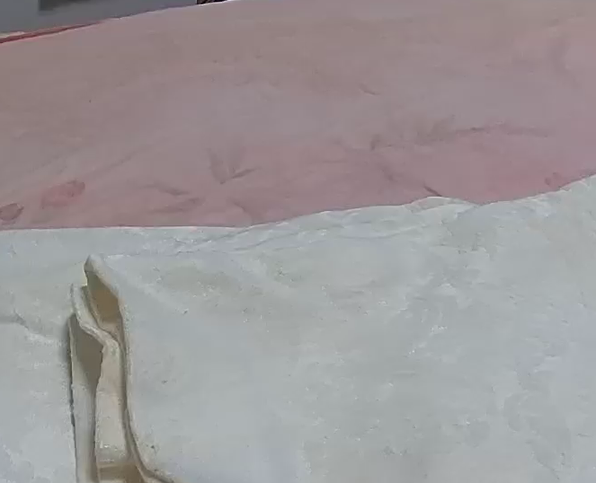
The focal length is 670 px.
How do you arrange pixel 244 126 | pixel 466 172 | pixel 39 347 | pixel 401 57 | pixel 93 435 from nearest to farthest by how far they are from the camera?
pixel 93 435, pixel 39 347, pixel 466 172, pixel 244 126, pixel 401 57

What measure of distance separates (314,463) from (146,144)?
0.237m

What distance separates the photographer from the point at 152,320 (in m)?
0.173

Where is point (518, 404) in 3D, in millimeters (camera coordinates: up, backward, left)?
(-41, -171, -61)

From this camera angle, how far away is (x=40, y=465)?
5.74 inches

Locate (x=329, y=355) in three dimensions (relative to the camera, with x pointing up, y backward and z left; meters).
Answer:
(-0.031, -0.182, -0.009)

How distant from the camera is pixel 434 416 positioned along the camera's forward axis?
168mm

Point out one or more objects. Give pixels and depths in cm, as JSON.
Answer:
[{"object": "pink bedspread", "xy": [154, 121], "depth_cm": 37.8}]

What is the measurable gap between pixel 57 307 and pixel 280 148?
0.586 ft

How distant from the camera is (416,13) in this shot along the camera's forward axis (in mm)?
607

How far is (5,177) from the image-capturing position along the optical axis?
323 millimetres

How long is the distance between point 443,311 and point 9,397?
12.8 centimetres

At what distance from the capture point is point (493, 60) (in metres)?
0.482

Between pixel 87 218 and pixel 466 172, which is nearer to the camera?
pixel 87 218

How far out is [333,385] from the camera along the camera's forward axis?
174 mm

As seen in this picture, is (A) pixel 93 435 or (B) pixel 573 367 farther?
(B) pixel 573 367

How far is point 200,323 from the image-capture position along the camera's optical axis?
17.9 centimetres

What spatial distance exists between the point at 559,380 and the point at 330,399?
0.068m
